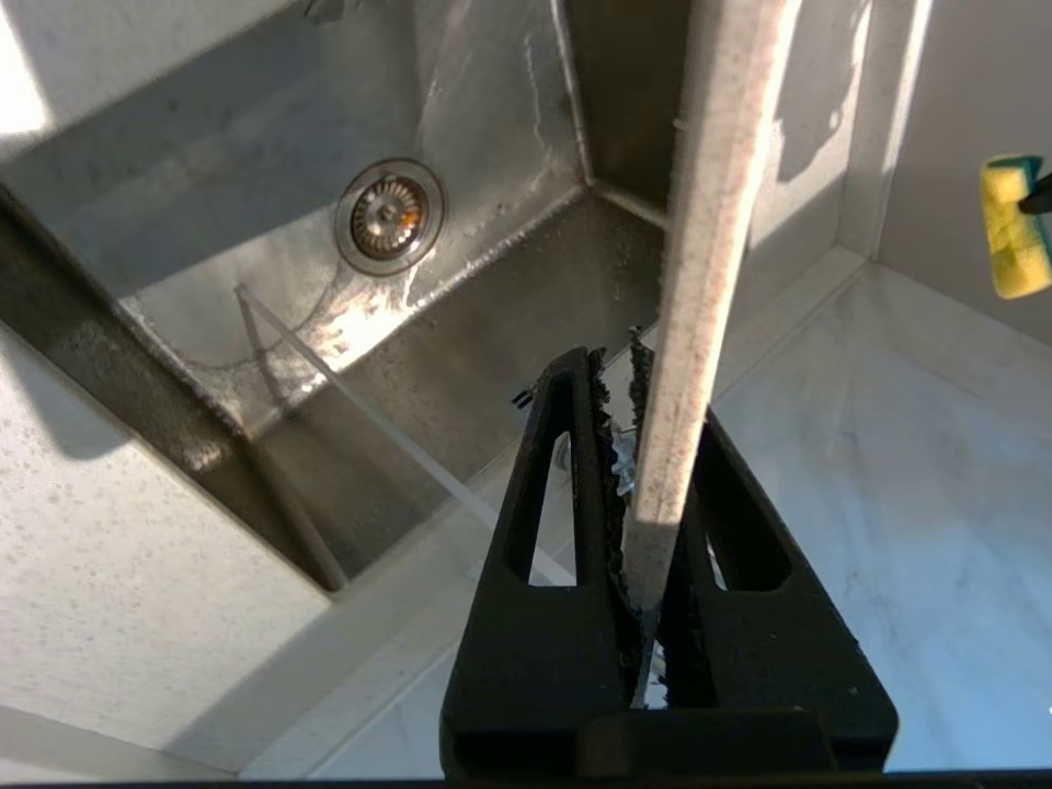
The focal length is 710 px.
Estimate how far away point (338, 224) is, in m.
0.624
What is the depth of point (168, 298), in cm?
56.0
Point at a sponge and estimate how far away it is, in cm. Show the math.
Location: (1017, 239)
Edge pixels: (1006, 156), (1029, 294)
Size in the image = sqrt((1029 - 1006)^2 + (294 - 156)^2) = 140 px
Actual size ≈ 8.7 cm
Distance = focal length * actual size / size in the image = 710 * 8.7 / 140 = 44.1 cm
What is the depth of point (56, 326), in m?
0.384
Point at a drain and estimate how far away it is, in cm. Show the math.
Location: (389, 215)
Edge pixels: (370, 273), (408, 160)
Size in the image = sqrt((408 - 370)^2 + (273 - 160)^2) = 119 px
Actual size ≈ 11.1 cm
Distance = focal length * actual size / size in the image = 710 * 11.1 / 119 = 66.2 cm
